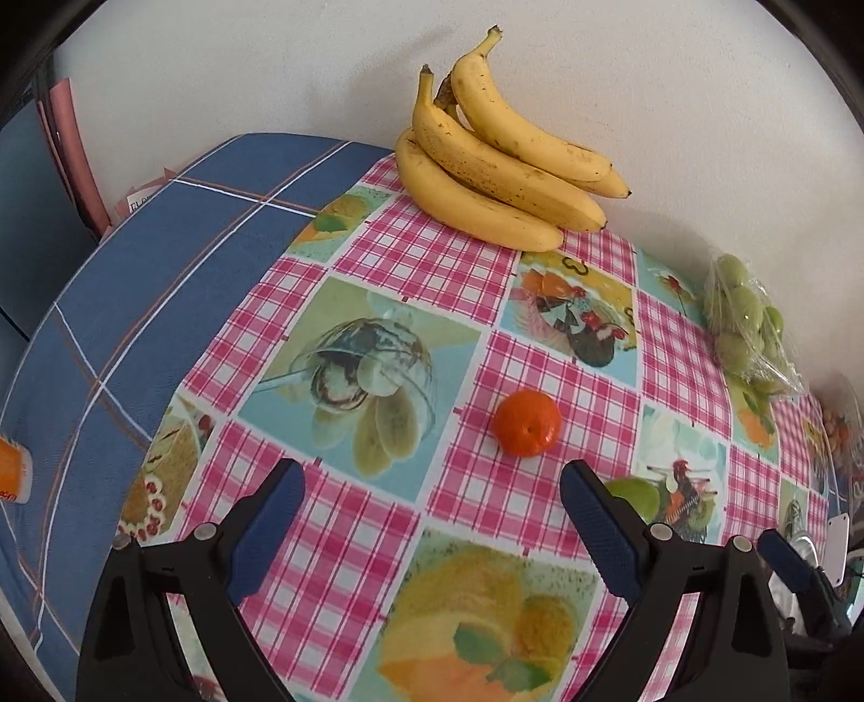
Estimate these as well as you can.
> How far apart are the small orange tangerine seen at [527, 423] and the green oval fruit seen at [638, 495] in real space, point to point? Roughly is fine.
~8 centimetres
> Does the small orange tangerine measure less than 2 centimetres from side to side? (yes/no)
no
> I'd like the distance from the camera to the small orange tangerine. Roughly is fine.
~16 centimetres
